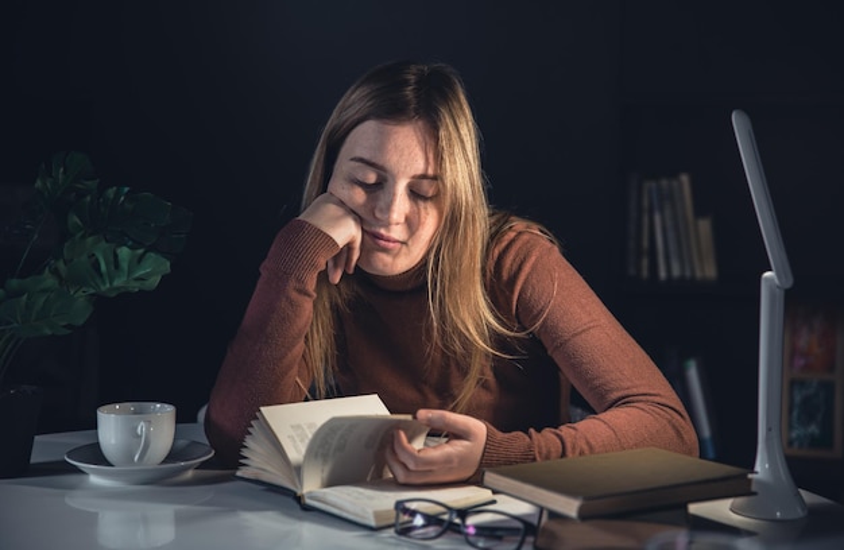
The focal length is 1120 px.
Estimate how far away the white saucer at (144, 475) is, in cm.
144.0
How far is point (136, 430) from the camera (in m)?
1.43
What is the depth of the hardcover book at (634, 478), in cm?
114.2
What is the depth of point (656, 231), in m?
2.93
